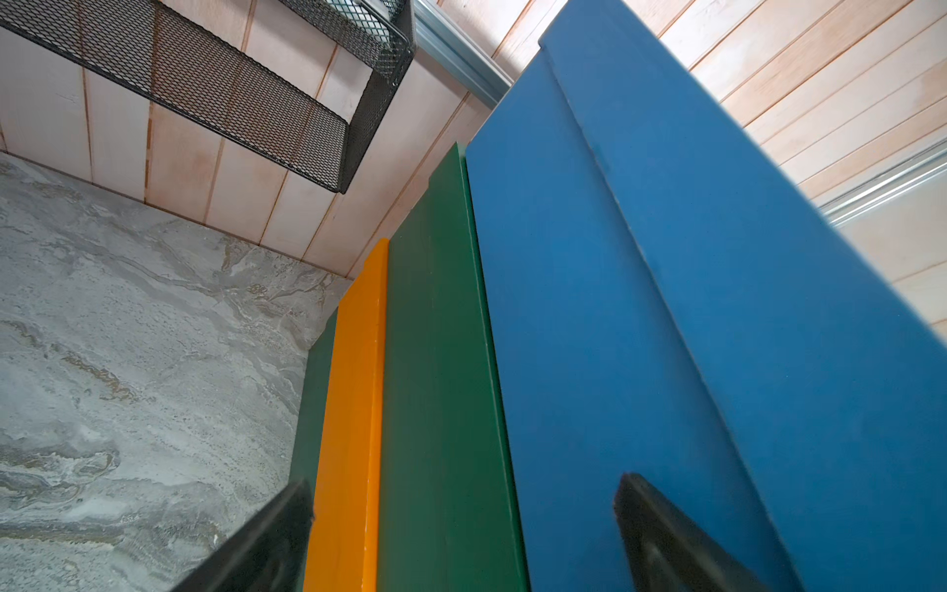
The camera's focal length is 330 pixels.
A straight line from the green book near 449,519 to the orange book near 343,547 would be 111 millimeters long.
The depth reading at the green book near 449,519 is 157 millimeters.
